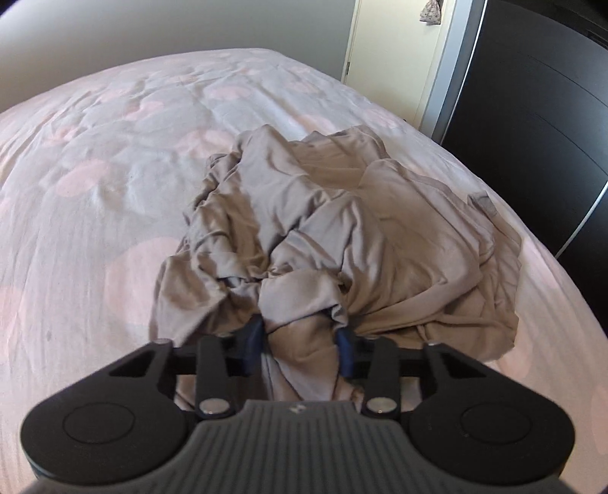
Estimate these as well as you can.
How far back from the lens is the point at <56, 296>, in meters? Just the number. 0.150
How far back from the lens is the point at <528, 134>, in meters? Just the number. 0.834
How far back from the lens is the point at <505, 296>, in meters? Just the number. 0.185
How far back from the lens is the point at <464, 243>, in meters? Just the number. 0.199
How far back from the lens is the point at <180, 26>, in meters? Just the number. 1.153
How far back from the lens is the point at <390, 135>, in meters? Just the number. 0.374
